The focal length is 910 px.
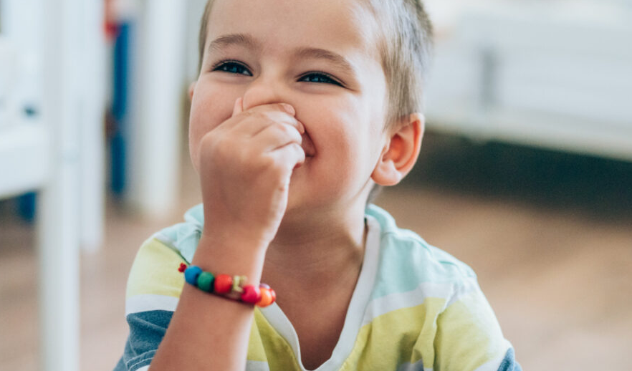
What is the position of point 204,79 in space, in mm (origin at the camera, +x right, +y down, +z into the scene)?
(-77, -74, 629)

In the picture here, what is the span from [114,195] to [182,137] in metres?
0.40

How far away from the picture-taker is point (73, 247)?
1.14 m

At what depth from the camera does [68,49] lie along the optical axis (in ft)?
3.59

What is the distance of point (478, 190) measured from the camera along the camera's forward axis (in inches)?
83.4

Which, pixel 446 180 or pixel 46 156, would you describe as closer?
pixel 46 156

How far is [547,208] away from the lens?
2.02 metres

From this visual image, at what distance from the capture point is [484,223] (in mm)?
1908

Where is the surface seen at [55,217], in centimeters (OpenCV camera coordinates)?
(-32, 4, 111)

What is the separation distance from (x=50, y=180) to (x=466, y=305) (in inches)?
24.4

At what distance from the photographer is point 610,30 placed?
193 cm

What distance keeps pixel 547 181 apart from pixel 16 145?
147 centimetres

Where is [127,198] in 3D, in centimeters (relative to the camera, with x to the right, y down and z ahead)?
(-40, 3, 193)

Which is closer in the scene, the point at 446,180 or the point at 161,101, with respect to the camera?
the point at 161,101

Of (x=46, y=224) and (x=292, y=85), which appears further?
(x=46, y=224)

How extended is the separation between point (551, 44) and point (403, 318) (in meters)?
1.45

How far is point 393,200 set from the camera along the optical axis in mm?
2035

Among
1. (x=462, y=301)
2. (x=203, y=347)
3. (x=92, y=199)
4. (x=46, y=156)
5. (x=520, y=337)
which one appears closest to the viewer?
(x=203, y=347)

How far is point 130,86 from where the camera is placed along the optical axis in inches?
74.3

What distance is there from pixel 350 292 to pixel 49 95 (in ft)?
1.85

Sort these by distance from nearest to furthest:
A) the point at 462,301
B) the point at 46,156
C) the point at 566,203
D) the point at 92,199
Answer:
the point at 462,301, the point at 46,156, the point at 92,199, the point at 566,203

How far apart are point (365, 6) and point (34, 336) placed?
3.01 feet

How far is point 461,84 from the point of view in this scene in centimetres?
220
